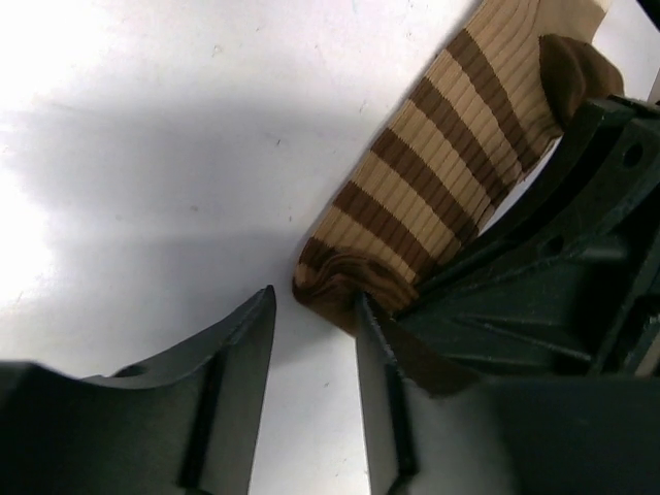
the brown sock at (475, 124) side relative to gripper (left/right): Right
TCP to the brown sock at (475, 124) along tool axis: 7 cm
